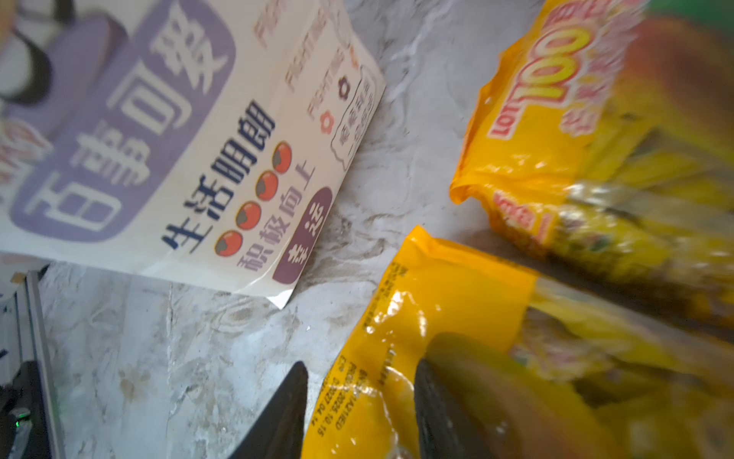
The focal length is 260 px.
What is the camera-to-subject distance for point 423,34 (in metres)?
0.240

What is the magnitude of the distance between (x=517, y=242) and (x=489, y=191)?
3.9 cm

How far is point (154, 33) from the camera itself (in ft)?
0.268

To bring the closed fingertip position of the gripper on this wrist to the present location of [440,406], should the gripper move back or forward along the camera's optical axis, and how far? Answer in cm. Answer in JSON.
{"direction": "back", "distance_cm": 2.4}

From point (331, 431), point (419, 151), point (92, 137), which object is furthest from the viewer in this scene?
point (419, 151)

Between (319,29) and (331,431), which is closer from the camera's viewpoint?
(331,431)

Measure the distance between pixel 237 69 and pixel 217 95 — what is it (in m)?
0.013

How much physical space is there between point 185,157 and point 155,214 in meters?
0.025

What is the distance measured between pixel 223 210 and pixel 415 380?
108 millimetres

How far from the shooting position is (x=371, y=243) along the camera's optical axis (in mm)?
195

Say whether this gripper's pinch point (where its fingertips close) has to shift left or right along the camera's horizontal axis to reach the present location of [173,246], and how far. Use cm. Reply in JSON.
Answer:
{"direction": "left", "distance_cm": 8.3}

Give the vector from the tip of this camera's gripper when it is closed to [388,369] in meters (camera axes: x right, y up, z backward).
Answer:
(0.012, -0.002, -0.008)

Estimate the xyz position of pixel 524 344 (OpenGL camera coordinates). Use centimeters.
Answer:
(5.7, -3.8, -8.9)

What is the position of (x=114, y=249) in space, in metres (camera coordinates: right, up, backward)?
(-0.098, -0.008, -0.102)

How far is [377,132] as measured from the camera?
0.226m

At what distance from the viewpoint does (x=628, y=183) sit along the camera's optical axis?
9.5 cm

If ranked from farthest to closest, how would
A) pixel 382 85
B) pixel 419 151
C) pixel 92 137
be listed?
pixel 382 85 > pixel 419 151 > pixel 92 137

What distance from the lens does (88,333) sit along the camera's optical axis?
1.064 feet

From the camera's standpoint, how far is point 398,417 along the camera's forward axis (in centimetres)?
9.8

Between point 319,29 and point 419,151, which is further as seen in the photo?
point 419,151

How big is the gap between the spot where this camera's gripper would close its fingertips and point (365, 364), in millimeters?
12

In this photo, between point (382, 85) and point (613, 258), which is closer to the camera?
point (613, 258)

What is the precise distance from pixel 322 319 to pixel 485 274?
0.130m

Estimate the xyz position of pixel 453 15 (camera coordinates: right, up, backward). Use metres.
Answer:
(0.083, 0.180, -0.232)

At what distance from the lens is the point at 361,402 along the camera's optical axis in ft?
0.337

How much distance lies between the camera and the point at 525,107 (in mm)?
118
